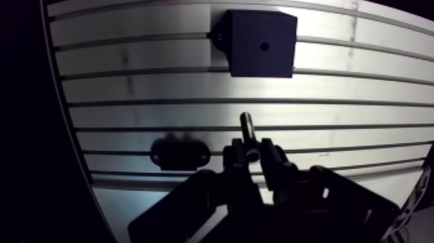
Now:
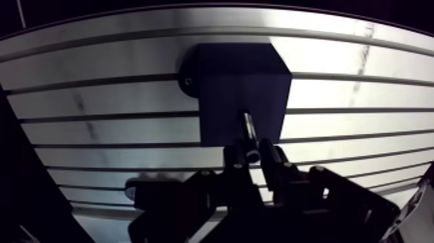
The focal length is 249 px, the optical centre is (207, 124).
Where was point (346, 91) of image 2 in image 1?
[343, 55]
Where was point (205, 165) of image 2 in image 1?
[229, 123]
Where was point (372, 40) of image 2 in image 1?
[358, 12]
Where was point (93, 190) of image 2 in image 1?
[119, 155]
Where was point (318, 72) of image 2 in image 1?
[318, 37]
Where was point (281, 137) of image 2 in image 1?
[293, 97]
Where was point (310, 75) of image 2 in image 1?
[312, 40]
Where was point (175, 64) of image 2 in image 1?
[210, 24]
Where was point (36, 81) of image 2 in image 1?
[88, 37]
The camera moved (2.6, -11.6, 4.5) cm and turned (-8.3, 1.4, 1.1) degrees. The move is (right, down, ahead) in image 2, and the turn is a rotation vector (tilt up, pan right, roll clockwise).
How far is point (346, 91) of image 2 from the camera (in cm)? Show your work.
In image 1: (343, 55)
Lens distortion: too large to triangulate
Depth by eye ≈ 27.4 cm
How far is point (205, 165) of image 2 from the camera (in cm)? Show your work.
In image 1: (229, 123)
Lens distortion: small
With the camera's turn undone = (229, 123) rotated by (8.3, -1.4, -1.1) degrees = (223, 86)
Disparity in y = 86 - 165 = -79 px
Pixels from centre = 86 - 124 = -38 px
Depth = (focal length × move down - pixels from centre × move ahead) / disparity = (249 × (-11.6) - (-38) × 4.5) / (-79) = (-2888.4 - (-171)) / (-79) = -2717.4 / (-79) = 34.4 cm
